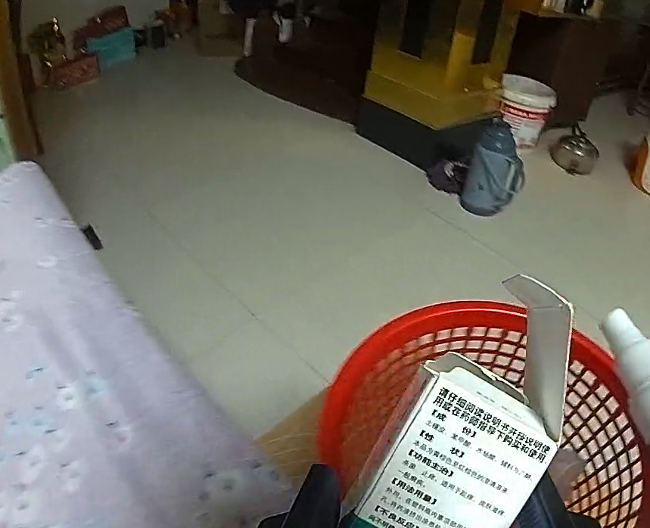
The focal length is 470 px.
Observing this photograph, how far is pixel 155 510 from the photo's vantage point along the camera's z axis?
0.221 metres

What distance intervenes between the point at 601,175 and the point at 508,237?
3.065ft

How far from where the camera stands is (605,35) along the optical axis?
2.108 meters

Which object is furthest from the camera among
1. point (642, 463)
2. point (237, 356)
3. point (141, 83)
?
point (141, 83)

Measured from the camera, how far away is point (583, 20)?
6.272 feet

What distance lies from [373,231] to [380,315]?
39.9 centimetres

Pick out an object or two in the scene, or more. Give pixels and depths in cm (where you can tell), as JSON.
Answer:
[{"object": "red mesh basket", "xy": [433, 318]}, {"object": "bucket", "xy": [527, 110], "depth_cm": 196.7}, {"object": "thermos", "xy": [491, 170], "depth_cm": 158.1}, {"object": "white medicine box", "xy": [463, 450], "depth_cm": 9.3}]

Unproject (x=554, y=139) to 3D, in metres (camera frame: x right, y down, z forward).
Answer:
(1.211, -0.739, 2.295)

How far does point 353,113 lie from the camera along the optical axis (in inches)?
90.07

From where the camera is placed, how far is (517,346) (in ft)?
0.978

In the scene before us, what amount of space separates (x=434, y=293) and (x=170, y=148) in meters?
1.523

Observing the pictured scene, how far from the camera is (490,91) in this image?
1937mm

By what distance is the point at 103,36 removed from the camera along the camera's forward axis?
3382 mm

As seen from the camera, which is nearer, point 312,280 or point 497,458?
point 497,458

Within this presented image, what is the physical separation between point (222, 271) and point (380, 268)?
0.513m

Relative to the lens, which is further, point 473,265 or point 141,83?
point 141,83

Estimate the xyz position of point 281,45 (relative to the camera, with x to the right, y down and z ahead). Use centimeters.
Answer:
(-34.9, -146.0, 286.4)

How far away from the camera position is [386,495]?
9.5 centimetres
